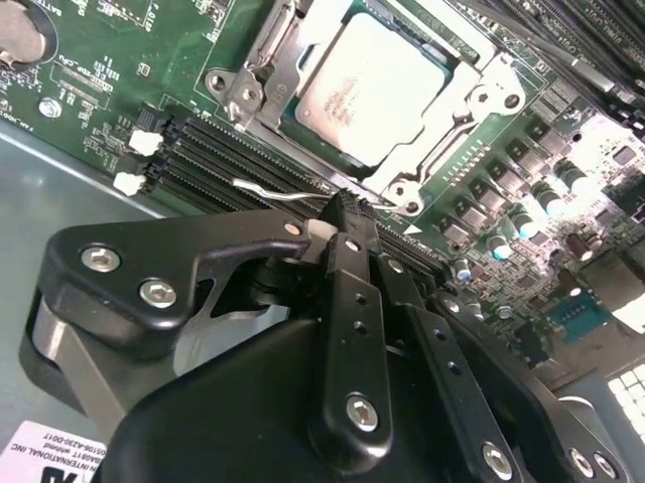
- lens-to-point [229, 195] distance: 17.4 cm.
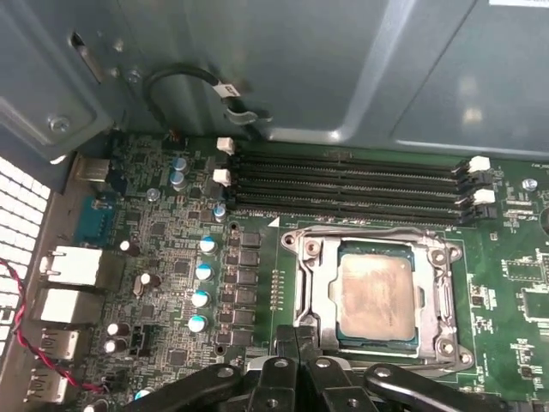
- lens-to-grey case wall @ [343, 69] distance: 16.0 cm.
